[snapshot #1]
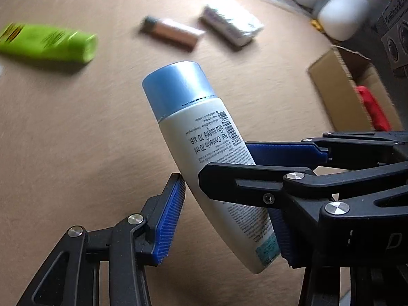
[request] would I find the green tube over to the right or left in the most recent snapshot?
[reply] left
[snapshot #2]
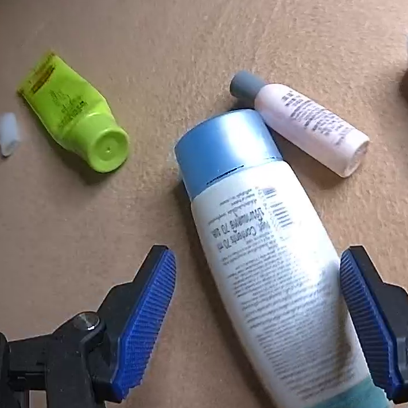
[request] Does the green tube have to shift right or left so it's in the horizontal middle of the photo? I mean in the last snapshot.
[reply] right
